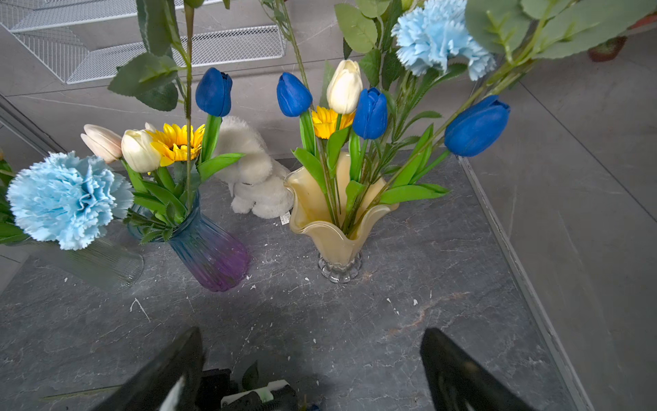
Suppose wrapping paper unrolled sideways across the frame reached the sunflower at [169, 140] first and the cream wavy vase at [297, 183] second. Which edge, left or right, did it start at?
left
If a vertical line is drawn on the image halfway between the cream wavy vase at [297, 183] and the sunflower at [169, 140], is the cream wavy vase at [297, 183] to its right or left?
right
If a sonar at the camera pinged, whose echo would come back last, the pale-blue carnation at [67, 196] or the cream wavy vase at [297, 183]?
the cream wavy vase
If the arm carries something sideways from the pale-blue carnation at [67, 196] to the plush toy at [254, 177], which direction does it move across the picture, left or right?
right
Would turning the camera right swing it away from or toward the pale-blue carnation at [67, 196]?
away from
